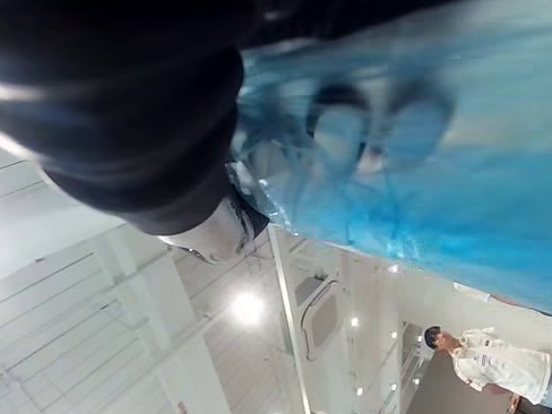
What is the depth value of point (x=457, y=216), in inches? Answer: About 2.9 in.
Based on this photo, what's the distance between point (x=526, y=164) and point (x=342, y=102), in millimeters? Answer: About 40 mm.
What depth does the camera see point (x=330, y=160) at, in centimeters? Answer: About 8.8 cm.
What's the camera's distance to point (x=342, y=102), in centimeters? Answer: About 8.5 cm.
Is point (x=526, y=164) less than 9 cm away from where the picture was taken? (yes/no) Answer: Yes.
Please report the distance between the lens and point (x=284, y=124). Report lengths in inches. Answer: About 3.7 in.
